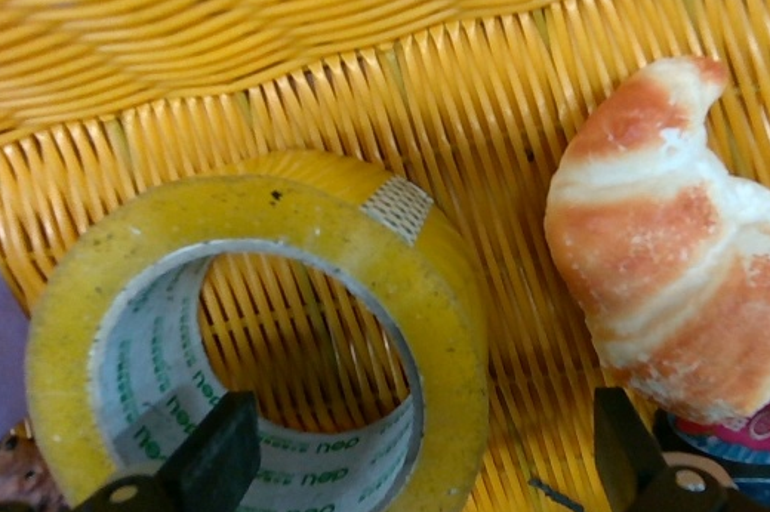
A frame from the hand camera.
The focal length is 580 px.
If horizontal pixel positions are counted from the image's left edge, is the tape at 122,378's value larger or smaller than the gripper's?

Smaller.

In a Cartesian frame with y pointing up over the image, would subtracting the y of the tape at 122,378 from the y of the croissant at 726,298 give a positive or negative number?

Positive.

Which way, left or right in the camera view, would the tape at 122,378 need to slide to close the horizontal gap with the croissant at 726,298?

Right.

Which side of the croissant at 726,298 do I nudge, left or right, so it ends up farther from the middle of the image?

Left.

